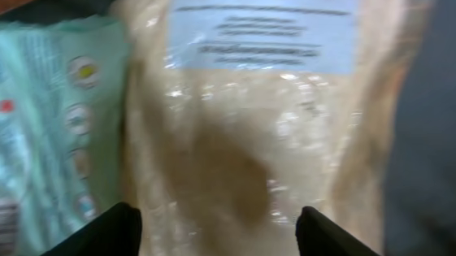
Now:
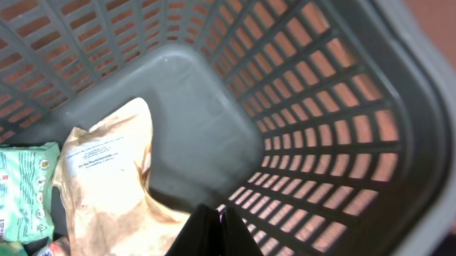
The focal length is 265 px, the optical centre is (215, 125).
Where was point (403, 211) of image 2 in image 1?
out of view
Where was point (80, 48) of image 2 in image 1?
out of view
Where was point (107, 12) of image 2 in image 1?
out of view
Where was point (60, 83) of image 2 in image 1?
out of view
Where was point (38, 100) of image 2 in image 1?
out of view
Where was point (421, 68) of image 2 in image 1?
out of view
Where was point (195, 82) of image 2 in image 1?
out of view
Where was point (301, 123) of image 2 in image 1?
out of view
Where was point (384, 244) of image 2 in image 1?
out of view
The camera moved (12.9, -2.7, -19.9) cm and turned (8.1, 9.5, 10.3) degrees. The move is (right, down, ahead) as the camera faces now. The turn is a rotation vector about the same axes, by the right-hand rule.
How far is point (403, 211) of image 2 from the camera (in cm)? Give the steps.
In image 1: out of view, so can't triangulate
Depth ≈ 16.5 cm
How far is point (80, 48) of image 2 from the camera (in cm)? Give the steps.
In image 1: out of view, so can't triangulate
Depth ≈ 26.5 cm
